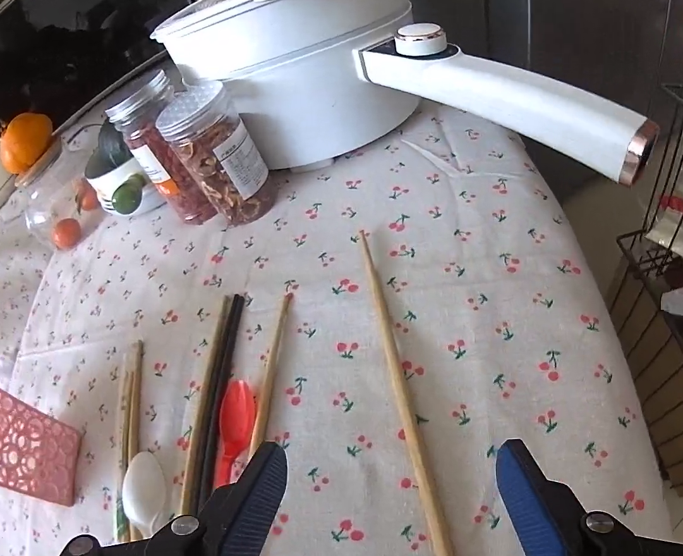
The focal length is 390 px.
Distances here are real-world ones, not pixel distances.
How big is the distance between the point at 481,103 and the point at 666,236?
0.217 meters

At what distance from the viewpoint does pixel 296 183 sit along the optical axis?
0.349m

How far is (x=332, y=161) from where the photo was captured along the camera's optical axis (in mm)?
352

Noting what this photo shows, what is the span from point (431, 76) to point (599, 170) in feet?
0.390

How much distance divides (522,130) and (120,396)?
336 mm

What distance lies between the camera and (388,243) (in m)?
0.276

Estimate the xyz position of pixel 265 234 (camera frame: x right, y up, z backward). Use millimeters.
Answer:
(-63, 36, -317)

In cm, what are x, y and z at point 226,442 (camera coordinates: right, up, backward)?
(-7.3, -9.6, -21.5)

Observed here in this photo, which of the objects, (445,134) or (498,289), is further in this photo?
(445,134)

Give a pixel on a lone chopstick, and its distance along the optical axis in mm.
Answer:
(411, 415), 193 mm

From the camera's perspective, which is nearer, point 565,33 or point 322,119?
point 322,119

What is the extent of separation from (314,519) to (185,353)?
156 millimetres

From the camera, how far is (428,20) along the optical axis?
415mm

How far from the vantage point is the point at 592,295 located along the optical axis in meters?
0.208

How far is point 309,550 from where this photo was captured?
0.167m

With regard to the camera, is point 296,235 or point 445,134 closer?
point 296,235

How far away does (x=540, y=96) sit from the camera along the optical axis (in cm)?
17.8

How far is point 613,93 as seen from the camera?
0.474m
